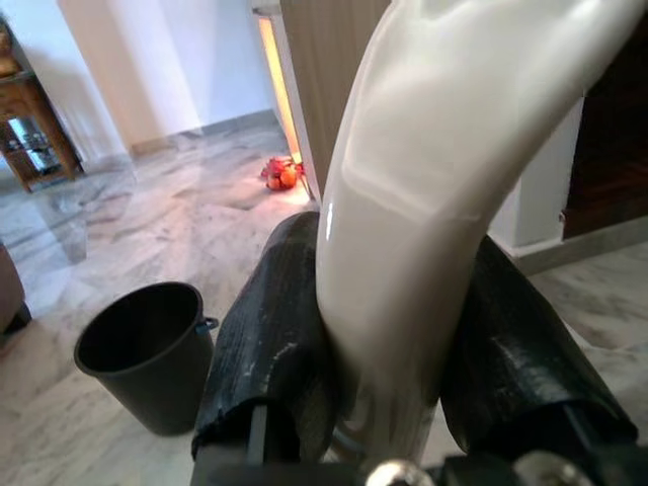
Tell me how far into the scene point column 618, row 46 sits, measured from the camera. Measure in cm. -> 6.5 cm.
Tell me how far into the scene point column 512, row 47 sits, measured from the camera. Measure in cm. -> 6.6 cm.
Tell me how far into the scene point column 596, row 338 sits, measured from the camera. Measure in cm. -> 96.8 cm.
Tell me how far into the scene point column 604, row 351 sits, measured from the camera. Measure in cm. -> 93.8 cm.
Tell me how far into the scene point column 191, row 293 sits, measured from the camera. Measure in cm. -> 101.5 cm.
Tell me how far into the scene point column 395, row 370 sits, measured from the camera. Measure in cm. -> 6.1 cm.
